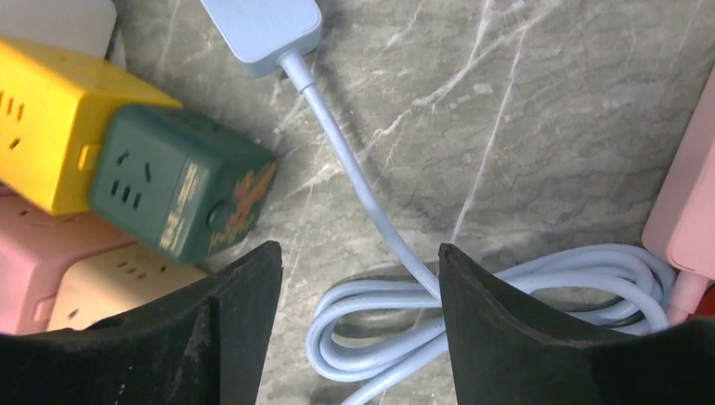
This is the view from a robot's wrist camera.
Q1. The point at (477, 185) and the point at (472, 353): which is further from the camera? Use a full sentence.
A1. Given the point at (477, 185) and the point at (472, 353), the farther one from the lens is the point at (477, 185).

Q2. The point at (495, 305) and the point at (315, 214): which is further from the camera? Use a full sentence.
A2. Given the point at (495, 305) and the point at (315, 214), the farther one from the lens is the point at (315, 214).

Q3. Where along the depth axis is the point at (187, 222), counting from the camera? (Unit: centimeters) No need to be exact. Use a full sentence.
A3. The camera's distance to the point at (187, 222) comes out to 17 cm.

Q4. How far back from the lens is the point at (71, 76)? (Unit: centimeters) No need to be exact. Use a full sentence.
A4. Looking through the camera, the point at (71, 76) is about 17 cm away.

Q5. From where this photo was taken, how far away is the point at (388, 6)? (Unit: centimeters) No need to be exact. Use a full sentence.
A5. By my estimate, the point at (388, 6) is 20 cm from the camera.

Q6. Kindly provide the distance between the point at (477, 185) and the point at (315, 214). (Unit: centimeters) No need to be exact. Use a full sentence.
A6. The Euclidean distance from the point at (477, 185) to the point at (315, 214) measures 9 cm.

